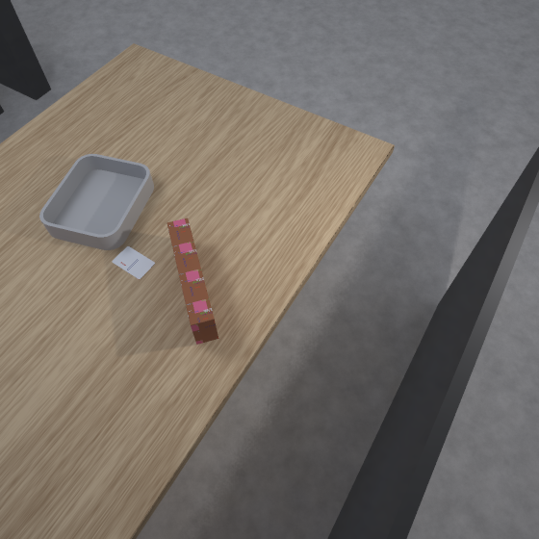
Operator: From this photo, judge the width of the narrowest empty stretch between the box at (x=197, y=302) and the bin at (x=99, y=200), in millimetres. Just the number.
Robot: 116
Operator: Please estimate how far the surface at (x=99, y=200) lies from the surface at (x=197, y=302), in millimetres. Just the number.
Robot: 449
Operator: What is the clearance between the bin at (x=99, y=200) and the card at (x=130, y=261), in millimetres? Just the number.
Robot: 13
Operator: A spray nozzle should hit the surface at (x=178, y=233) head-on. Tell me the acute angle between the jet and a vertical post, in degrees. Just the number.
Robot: 0
